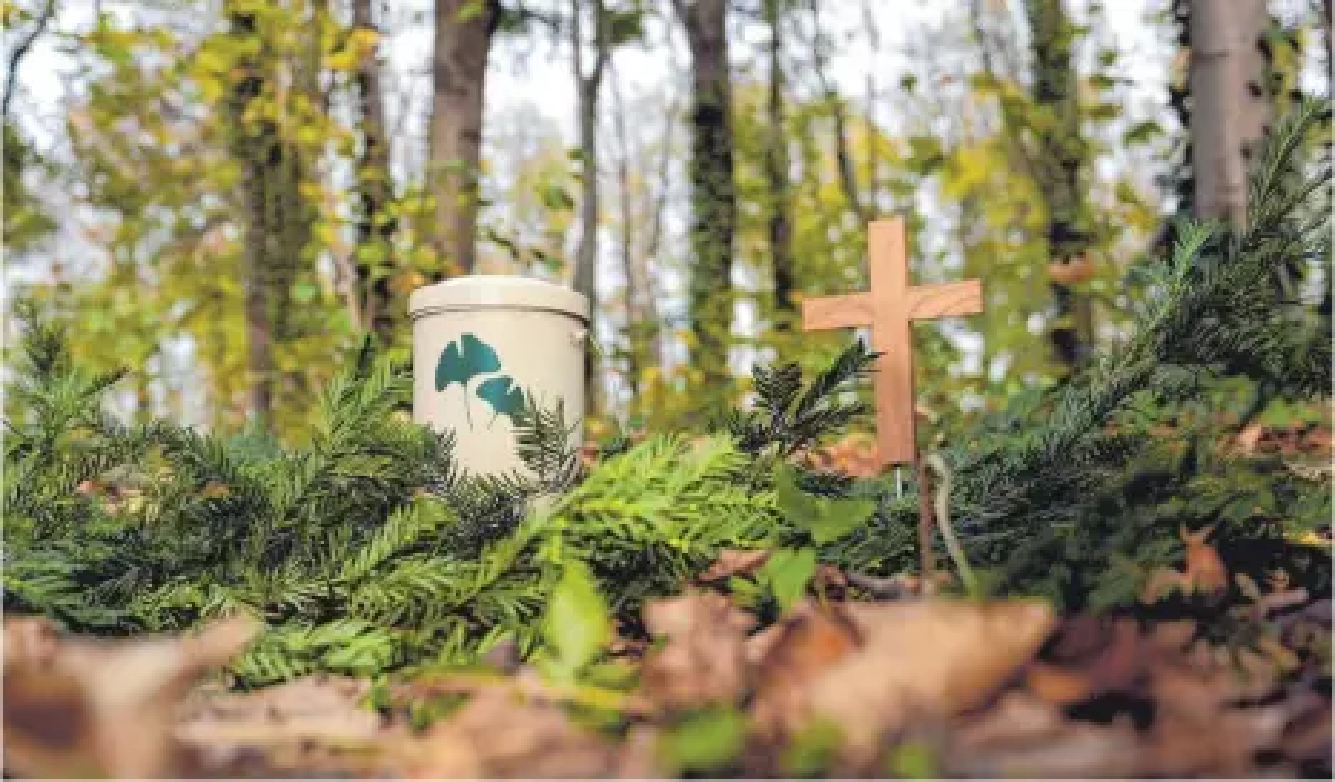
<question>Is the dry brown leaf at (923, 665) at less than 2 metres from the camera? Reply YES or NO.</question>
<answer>YES</answer>
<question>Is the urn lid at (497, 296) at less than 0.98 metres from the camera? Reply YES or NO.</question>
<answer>NO</answer>
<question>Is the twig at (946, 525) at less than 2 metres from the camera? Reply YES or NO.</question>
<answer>YES</answer>
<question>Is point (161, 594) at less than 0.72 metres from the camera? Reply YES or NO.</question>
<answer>NO</answer>
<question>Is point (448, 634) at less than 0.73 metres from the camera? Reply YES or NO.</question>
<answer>NO</answer>
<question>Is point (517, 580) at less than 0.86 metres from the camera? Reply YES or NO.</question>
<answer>NO</answer>
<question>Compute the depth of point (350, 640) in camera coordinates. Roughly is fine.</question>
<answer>roughly 1.2 metres</answer>
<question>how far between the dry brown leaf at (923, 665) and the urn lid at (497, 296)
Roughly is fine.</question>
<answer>roughly 1.0 metres</answer>
